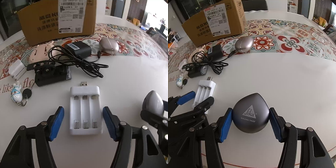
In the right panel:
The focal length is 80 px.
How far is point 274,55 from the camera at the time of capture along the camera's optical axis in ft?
0.622

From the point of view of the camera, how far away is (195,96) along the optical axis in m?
0.159

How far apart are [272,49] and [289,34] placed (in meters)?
0.128

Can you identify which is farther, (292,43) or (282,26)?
(282,26)

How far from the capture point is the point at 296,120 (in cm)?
11.8

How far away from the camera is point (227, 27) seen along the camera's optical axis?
22.2 centimetres

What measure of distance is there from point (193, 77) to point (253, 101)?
0.214 metres

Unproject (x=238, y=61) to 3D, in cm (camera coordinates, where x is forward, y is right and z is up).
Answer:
(19.5, -3.3, 5.7)

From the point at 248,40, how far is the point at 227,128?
19.8 centimetres

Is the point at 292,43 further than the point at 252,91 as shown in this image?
Yes

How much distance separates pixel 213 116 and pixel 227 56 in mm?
151

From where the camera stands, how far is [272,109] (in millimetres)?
105

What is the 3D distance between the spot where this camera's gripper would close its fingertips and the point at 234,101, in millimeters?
42

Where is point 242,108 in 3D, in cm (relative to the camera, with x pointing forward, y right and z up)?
(10.3, -1.3, -3.3)

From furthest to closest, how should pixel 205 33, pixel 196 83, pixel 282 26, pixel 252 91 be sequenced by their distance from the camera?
pixel 282 26, pixel 205 33, pixel 196 83, pixel 252 91

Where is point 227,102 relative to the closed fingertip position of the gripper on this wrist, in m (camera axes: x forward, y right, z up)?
(0.025, -0.049, 0.008)

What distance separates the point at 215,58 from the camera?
191mm

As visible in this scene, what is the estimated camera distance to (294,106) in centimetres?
13.0

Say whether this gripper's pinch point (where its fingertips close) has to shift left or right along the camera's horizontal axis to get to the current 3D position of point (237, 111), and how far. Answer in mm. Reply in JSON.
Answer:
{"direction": "left", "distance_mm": 18}

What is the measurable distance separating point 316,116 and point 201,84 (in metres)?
0.264

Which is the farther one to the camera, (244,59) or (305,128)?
(244,59)

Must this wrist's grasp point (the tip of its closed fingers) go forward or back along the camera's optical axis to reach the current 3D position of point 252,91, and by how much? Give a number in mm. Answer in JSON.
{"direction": "forward", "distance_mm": 29}

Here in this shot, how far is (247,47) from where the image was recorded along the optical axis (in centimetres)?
18.6

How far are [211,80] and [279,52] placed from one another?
0.187 meters

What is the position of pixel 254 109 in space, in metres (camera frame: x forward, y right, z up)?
(0.100, 0.003, -0.033)

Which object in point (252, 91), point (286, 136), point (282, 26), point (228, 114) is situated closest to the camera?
point (286, 136)

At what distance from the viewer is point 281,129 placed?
67mm
